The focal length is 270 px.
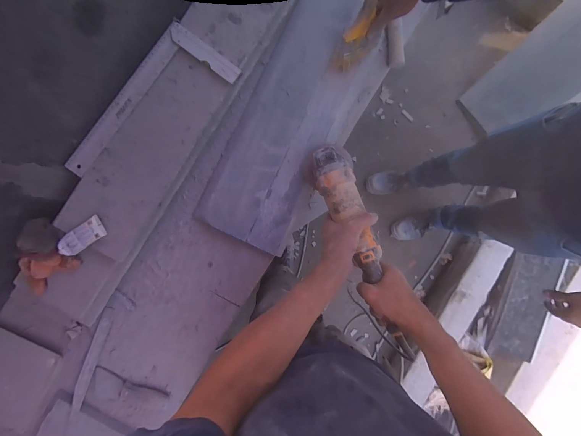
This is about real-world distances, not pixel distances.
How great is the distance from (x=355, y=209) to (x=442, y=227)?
926 mm

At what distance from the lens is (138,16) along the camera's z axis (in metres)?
0.492

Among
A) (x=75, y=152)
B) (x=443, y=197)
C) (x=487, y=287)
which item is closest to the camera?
(x=75, y=152)

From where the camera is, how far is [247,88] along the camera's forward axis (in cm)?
62.9

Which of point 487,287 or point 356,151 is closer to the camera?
point 487,287

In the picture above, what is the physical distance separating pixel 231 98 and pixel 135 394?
687 millimetres

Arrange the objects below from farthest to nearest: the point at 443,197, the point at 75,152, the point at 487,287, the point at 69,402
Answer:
the point at 443,197, the point at 487,287, the point at 69,402, the point at 75,152

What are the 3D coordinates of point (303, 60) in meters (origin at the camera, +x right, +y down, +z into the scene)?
(0.029, -0.356, 0.617)

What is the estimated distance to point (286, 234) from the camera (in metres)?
0.612

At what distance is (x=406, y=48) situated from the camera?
140.5 cm

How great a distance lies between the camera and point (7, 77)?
372 millimetres

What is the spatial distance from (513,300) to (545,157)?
1.013 meters

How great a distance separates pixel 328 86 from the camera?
2.009 ft

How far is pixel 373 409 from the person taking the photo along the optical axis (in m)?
0.280

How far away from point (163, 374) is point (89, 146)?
1.668 ft

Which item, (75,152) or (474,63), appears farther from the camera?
(474,63)

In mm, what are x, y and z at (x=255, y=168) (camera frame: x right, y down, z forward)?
(-78, -111, 610)

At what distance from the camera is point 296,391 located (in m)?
0.321

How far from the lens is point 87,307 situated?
1.915 ft

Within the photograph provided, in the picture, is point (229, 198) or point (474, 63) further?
point (474, 63)

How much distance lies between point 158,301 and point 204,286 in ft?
0.351

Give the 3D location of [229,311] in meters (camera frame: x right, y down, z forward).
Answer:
(-0.136, 0.209, 0.613)

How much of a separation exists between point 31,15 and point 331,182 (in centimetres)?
48.3
